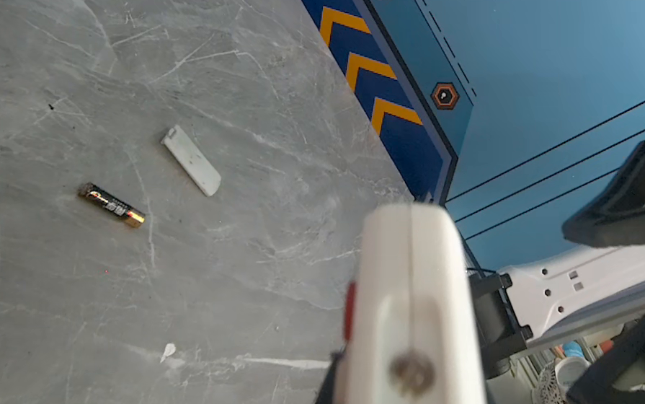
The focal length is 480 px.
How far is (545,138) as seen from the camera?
715mm

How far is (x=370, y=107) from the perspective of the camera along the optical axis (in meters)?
0.815

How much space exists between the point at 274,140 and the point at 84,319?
254 mm

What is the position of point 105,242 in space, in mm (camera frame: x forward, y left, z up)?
(360, 139, -20)

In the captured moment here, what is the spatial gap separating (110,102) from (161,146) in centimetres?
4.8

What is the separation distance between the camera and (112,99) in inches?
15.66

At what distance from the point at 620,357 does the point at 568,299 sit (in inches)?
13.10

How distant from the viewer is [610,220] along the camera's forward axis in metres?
0.138

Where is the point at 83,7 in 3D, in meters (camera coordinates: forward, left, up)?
(0.404, 0.188, 0.148)

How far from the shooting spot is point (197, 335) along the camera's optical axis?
391 millimetres

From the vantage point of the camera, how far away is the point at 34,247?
326 mm

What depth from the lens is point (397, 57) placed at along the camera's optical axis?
0.759m

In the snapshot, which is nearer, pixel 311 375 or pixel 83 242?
pixel 83 242

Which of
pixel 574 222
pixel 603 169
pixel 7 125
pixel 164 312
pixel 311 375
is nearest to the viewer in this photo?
pixel 574 222

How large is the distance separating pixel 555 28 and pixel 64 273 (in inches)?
25.28

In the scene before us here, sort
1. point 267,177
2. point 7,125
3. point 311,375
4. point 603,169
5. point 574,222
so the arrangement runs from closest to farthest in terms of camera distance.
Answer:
point 574,222 → point 7,125 → point 311,375 → point 267,177 → point 603,169

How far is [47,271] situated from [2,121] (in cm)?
9.1

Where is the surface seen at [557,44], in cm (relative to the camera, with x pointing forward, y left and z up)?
(65.0, -34.9, 21.6)

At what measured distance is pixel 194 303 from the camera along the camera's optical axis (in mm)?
397

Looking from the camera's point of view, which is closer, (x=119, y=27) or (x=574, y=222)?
(x=574, y=222)

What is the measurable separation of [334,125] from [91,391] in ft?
1.332

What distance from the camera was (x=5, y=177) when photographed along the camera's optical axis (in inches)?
12.76

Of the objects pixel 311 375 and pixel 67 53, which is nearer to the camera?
pixel 67 53
